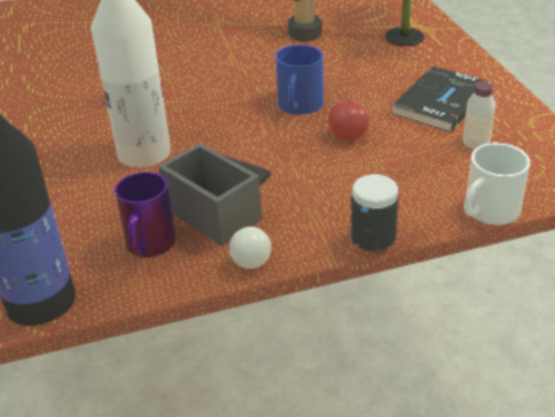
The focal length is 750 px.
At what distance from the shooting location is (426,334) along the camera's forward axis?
2.06 meters

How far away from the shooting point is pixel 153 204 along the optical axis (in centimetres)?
102.6

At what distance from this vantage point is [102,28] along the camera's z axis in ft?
3.63

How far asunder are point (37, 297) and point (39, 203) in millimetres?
132

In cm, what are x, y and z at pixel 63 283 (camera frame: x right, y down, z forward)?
(-26.8, 9.3, 98.4)

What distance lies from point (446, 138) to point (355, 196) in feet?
1.10

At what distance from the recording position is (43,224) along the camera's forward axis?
3.012ft

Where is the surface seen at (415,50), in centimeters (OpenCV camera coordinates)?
(29.0, -33.2, 153.9)

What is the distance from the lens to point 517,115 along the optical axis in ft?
4.36

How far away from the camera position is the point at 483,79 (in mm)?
1396

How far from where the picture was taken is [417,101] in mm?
1343

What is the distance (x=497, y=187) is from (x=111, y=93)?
23.60 inches

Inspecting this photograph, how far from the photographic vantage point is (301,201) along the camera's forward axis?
3.808ft
